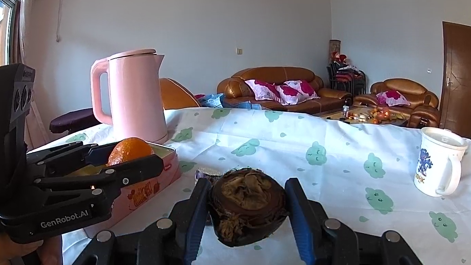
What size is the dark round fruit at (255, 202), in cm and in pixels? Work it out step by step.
True span ≈ 4.0 cm
Opposite edges: (210, 215), (285, 195)
Span in pixels = √((285 - 210)² + (215 - 195)²) = 78 px
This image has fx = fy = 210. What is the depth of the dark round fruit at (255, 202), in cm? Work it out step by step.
Depth = focal length · true span / span in pixels = 210 · 4.0 / 78 = 10.8 cm
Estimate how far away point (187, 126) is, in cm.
53.3
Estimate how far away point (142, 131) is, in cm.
44.1
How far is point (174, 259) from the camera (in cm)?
6.1
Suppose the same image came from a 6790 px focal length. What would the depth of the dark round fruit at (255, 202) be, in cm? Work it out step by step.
Depth = focal length · true span / span in pixels = 6790 · 4.0 / 78 = 348.2 cm
